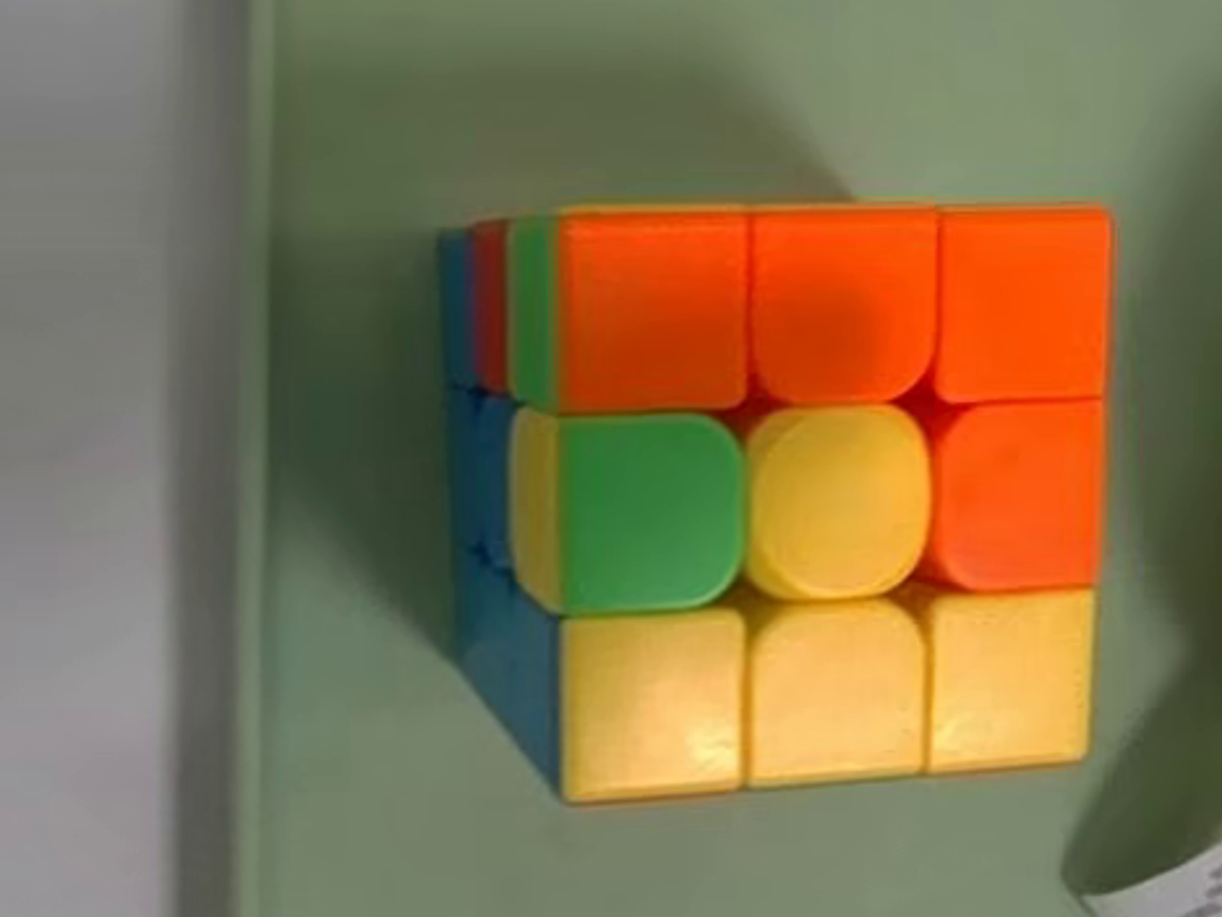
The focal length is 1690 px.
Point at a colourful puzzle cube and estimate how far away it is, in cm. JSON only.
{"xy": [771, 395], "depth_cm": 15.7}
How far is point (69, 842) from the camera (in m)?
0.210
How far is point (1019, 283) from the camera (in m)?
0.160
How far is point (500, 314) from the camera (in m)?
0.174
